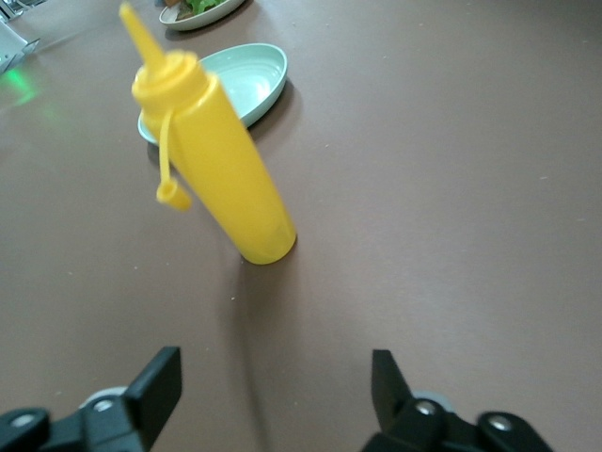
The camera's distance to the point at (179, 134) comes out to 18 cm.
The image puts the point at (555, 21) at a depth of 35 cm.
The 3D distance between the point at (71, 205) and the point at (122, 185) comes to 7 cm.
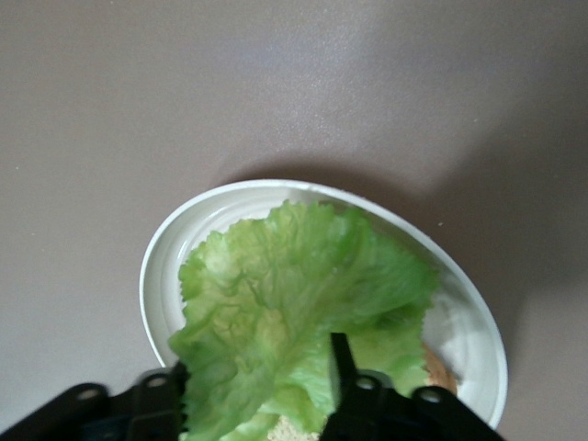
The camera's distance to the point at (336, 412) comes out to 9 cm.
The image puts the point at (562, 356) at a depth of 17 cm.
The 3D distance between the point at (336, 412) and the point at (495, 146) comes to 12 cm.
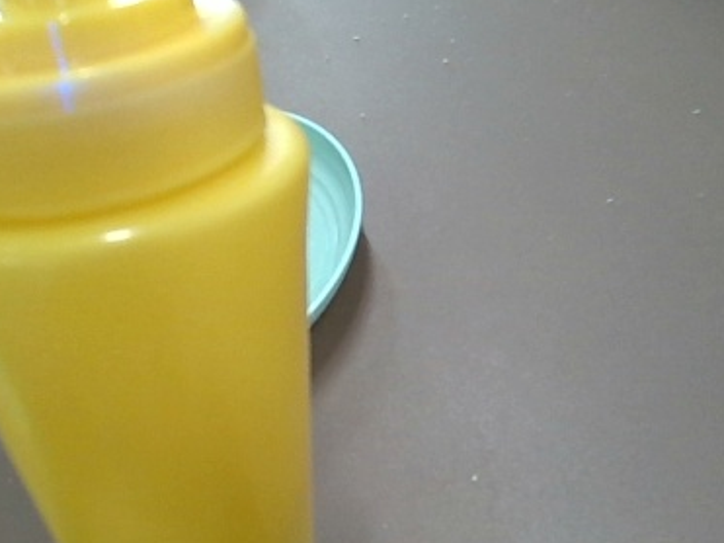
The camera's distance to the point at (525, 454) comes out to 27 cm.
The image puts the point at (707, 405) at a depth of 27 cm.
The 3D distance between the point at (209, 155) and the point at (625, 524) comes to 23 cm.
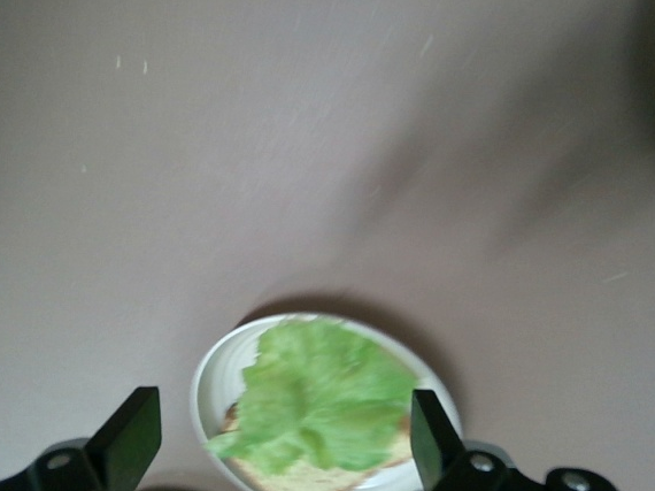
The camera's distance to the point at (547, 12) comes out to 22 cm.
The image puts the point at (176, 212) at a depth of 31 cm.
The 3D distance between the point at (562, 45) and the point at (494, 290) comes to 14 cm.
